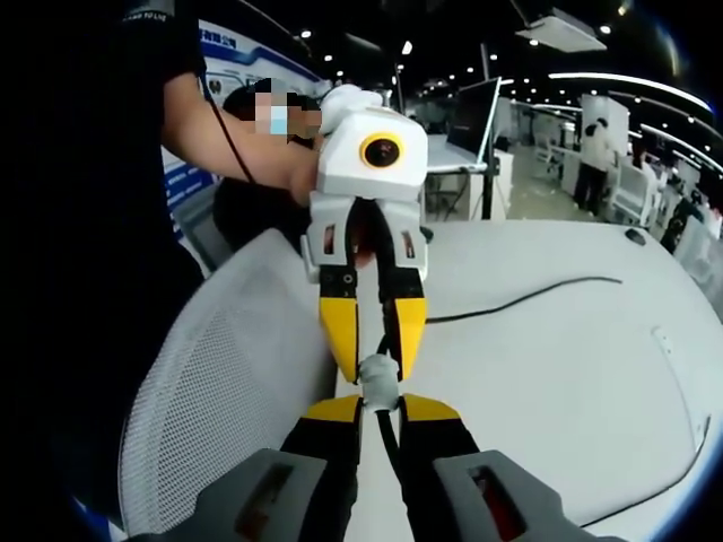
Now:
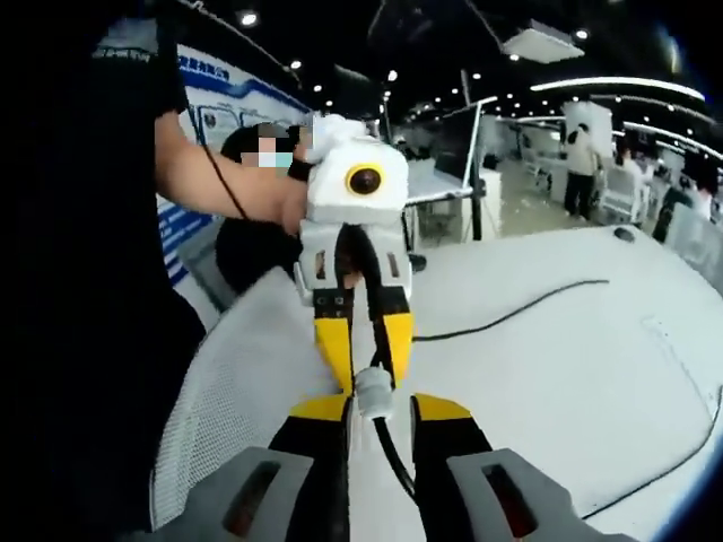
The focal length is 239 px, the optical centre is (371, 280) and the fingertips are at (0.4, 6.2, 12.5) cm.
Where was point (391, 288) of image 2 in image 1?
[405, 269]
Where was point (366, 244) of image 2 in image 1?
[380, 220]
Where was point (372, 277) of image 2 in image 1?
[385, 256]
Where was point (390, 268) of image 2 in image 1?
[404, 247]
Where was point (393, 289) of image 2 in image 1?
[407, 271]
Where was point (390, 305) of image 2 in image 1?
[403, 288]
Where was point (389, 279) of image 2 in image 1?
[403, 260]
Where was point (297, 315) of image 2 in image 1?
[293, 281]
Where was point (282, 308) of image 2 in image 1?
[277, 273]
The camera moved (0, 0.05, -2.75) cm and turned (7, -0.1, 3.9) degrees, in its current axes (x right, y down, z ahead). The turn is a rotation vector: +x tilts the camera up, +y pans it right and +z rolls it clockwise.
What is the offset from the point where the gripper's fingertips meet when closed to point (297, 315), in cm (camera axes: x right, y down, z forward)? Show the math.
Match in image 1: (293, 281)
Lens distortion: small
Without the rotation = (293, 281) rotated by (-7, 0.1, -3.9) degrees = (294, 316)
Shift in x = 294 - 297 = -3 px, too small to triangulate
Depth by eye: about 35.1 cm
Right of the camera: about -11.3 cm
Down from the camera: about 5.4 cm
Offset = (right, down, depth) - fingertips = (-11.3, 5.4, 35.1) - (0.4, 6.2, 12.5) = (-11.7, -0.8, 22.6) cm
Between the fingers? no
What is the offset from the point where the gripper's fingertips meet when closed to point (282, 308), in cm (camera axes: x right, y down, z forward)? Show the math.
Match in image 1: (277, 273)
Lens distortion: small
Without the rotation = (277, 273) rotated by (-7, 0.1, -3.9) degrees = (278, 309)
Shift in x = 278 - 282 = -4 px, too small to triangulate
Depth by eye: about 33.2 cm
Right of the camera: about -13.0 cm
Down from the camera: about 4.2 cm
Offset = (right, down, depth) - fingertips = (-13.0, 4.2, 33.2) - (0.4, 6.2, 12.5) = (-13.4, -2.0, 20.7) cm
Between the fingers? no
